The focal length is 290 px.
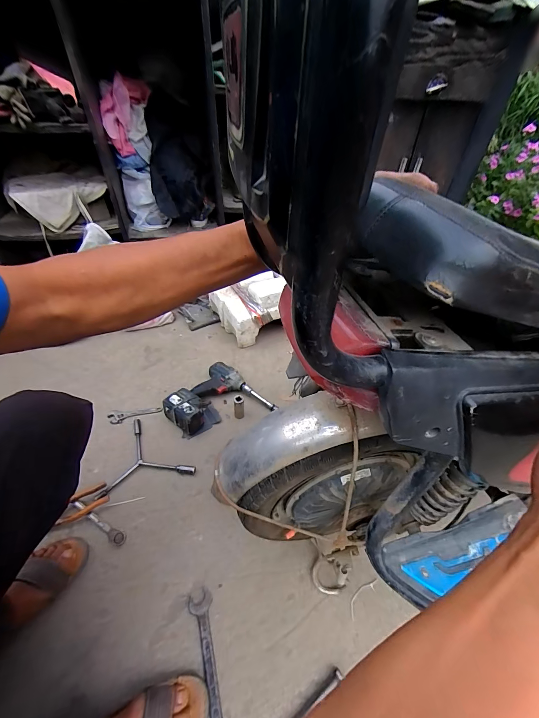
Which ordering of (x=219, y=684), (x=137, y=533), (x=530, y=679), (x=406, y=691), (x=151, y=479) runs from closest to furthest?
1. (x=530, y=679)
2. (x=406, y=691)
3. (x=219, y=684)
4. (x=137, y=533)
5. (x=151, y=479)

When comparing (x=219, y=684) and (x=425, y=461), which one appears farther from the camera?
(x=219, y=684)

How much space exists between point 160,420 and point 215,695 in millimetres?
552

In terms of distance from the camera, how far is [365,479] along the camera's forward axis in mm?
421

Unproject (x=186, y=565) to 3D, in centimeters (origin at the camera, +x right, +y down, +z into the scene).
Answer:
(-16.8, 41.9, 59.2)

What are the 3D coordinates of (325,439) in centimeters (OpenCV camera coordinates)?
(6.5, 9.3, 34.1)

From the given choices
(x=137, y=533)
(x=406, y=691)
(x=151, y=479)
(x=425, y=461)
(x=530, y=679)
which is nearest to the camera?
(x=530, y=679)

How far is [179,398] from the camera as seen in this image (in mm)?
785

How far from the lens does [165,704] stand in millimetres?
433

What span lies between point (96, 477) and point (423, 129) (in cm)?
150.6

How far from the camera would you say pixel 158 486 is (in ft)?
2.275

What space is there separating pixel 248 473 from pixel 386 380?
0.252 metres

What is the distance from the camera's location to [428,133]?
105.5 cm

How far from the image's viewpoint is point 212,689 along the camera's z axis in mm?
470

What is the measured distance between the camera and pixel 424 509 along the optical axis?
35.3cm

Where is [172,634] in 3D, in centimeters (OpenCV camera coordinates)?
(-17.2, 48.7, 51.8)

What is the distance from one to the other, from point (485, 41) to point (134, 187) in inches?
47.88

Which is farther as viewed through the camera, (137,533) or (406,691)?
(137,533)

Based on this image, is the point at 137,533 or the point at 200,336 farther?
the point at 200,336

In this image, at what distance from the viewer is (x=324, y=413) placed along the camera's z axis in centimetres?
34.4

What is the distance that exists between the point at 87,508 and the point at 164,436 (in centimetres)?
22.1

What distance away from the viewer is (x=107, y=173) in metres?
0.990

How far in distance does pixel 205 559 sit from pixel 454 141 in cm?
154.3
